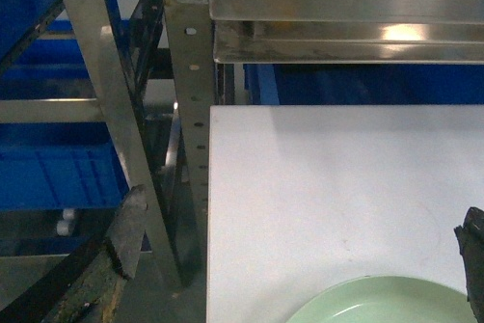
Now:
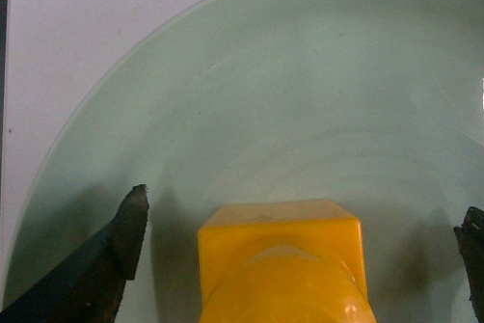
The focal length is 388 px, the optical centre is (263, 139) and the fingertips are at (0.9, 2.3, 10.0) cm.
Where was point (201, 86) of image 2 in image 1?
out of view
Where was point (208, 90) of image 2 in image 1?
out of view
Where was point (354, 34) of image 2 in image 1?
[374, 307]
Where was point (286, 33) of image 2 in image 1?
[347, 307]
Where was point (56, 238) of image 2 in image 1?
out of view
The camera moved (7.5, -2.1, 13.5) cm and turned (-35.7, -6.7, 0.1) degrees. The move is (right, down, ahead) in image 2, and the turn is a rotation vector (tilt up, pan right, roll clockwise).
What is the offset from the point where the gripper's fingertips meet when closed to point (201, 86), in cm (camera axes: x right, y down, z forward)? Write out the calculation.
In image 1: out of view, so can't triangulate
Depth ≈ 10.9 cm
Right of the camera = (x - centre x) × depth / focal length = (201 - 263) × 10.9 / 388 = -1.7 cm
Down from the camera = (y - centre y) × depth / focal length = (86 - 139) × 10.9 / 388 = -1.5 cm
Offset = (right, down, depth) - fingertips = (-1.7, -1.5, 10.9) - (0.9, 2.3, 10.0) = (-2.6, -3.8, 0.9) cm
Would closing now pinch that exact spot? no
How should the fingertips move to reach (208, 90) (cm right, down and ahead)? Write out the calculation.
In image 1: out of view, so can't triangulate
Depth ≈ 10.9 cm
Right of the camera = (x - centre x) × depth / focal length = (208 - 263) × 10.9 / 388 = -1.5 cm
Down from the camera = (y - centre y) × depth / focal length = (90 - 139) × 10.9 / 388 = -1.4 cm
Offset = (right, down, depth) - fingertips = (-1.5, -1.4, 10.9) - (0.9, 2.3, 10.0) = (-2.4, -3.7, 0.9) cm
Would closing now pinch that exact spot? no
